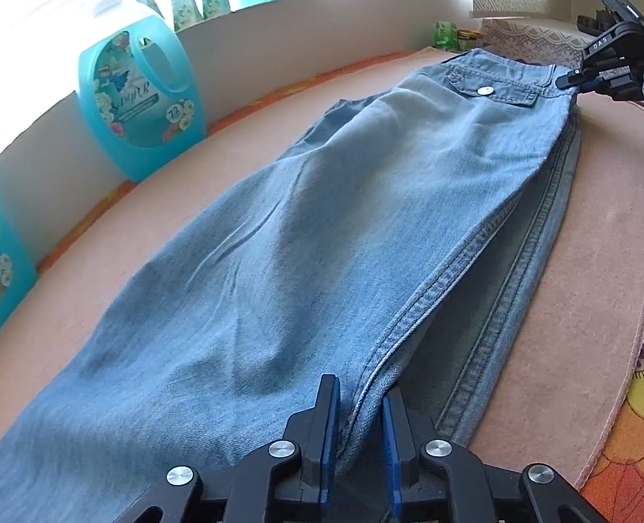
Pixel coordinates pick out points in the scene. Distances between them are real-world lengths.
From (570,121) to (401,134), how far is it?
6.77 inches

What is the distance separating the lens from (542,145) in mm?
194

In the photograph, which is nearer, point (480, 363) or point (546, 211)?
point (480, 363)

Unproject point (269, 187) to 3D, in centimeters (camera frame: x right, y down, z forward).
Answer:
(-3.6, -5.0, 22.2)

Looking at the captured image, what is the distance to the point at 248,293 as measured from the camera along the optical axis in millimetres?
168

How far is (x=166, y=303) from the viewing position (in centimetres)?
19.5

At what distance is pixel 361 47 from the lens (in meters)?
0.609

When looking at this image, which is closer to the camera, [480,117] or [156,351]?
[156,351]

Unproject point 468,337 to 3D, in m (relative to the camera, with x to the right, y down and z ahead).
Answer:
(0.061, 0.031, 0.128)

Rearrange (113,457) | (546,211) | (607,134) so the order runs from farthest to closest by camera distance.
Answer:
(607,134)
(546,211)
(113,457)

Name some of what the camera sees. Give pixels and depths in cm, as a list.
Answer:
- pink mat (599,274): 12.9 cm

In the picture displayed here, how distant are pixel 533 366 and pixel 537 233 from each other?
8.0 centimetres

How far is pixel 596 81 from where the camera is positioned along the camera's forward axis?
0.576ft

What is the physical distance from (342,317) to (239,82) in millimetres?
529

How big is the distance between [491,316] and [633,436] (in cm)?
8.8

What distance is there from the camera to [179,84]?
1.266 ft

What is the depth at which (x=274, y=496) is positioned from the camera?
59 millimetres

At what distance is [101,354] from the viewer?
0.182 m
